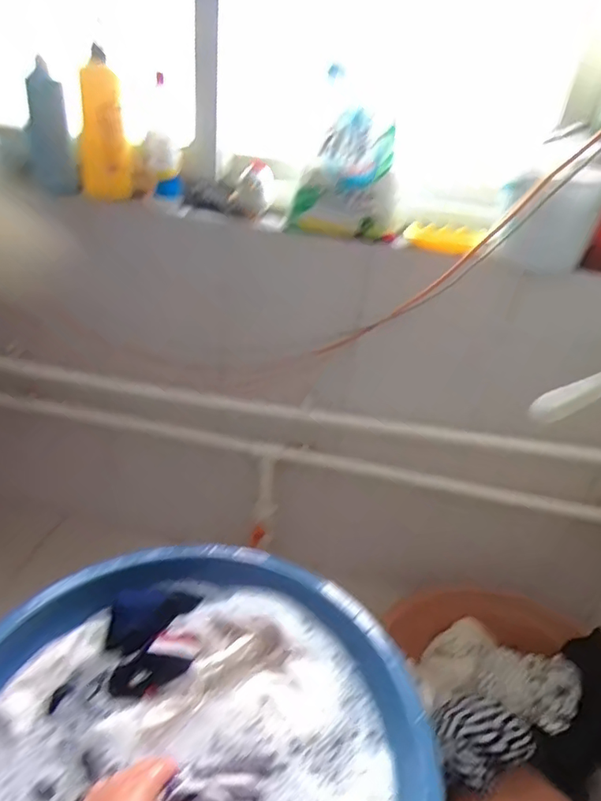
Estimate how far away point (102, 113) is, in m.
0.854
